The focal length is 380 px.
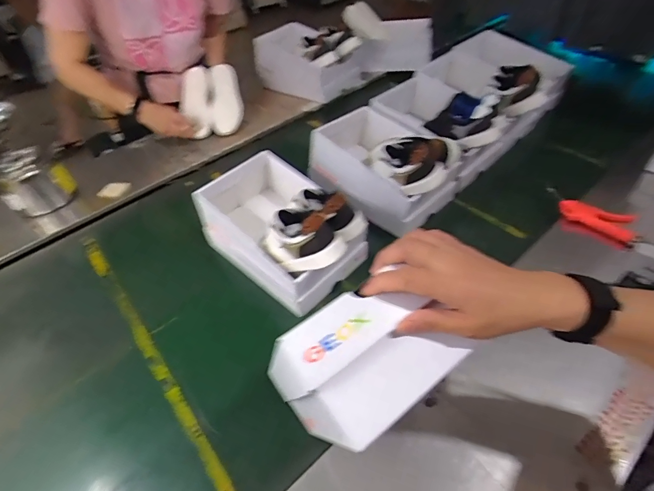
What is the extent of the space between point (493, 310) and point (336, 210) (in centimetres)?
35.5

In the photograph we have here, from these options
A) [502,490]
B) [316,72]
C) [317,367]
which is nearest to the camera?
[317,367]

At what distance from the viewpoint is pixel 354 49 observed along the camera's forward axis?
1333 millimetres

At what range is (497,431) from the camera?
513 millimetres

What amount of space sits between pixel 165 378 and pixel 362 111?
74.4 centimetres

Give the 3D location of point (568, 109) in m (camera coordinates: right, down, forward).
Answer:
(0.749, -0.421, 1.181)

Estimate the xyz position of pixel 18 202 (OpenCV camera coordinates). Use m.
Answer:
(-0.737, -0.104, 0.911)

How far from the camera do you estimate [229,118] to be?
1140mm

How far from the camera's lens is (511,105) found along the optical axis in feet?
3.02

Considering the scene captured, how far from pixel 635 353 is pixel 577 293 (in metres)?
0.08

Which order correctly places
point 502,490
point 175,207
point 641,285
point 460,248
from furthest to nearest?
1. point 175,207
2. point 641,285
3. point 502,490
4. point 460,248

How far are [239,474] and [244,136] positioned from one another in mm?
911

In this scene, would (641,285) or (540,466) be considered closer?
(540,466)

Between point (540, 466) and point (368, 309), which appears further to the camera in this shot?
point (540, 466)

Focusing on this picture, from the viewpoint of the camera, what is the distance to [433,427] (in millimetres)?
518

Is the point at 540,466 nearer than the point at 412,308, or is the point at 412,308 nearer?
the point at 412,308

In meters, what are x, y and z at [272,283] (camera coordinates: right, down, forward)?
(-0.102, 0.072, 0.715)

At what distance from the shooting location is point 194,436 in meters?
0.57

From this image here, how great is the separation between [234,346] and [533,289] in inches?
21.28

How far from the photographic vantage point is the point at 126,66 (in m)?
1.08

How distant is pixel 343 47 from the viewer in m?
1.24

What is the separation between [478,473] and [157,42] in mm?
1239

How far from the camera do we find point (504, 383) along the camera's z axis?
1.821 ft
